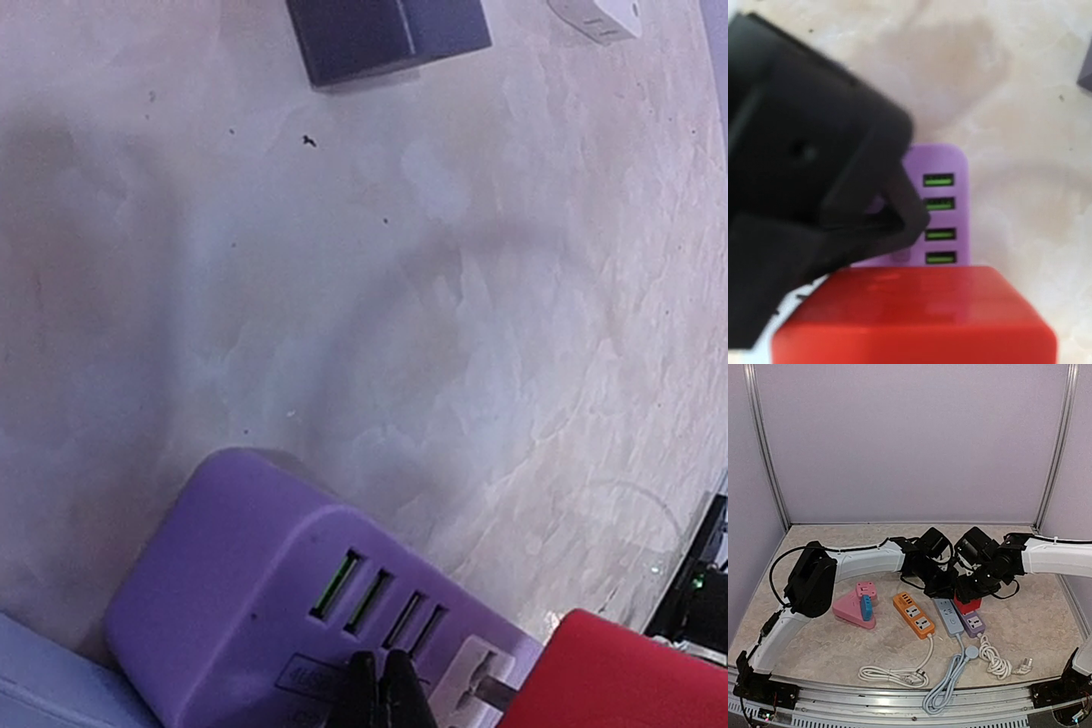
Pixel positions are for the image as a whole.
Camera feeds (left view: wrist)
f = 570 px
**Question:** Sideways adjustment for the red plug at (x=658, y=712), in mm?
**Answer:** Right: 45 millimeters

**Question:** Before grasping the purple socket block at (x=255, y=599), what lateral and vertical alignment move is needed, in mm?
**Answer:** Left: 18 millimeters; up: 26 millimeters

**Question:** The gripper should point straight at the dark blue adapter at (x=384, y=29). How far must it move in each in-plane direction, in mm?
**Answer:** Right: 2 millimeters; up: 105 millimeters

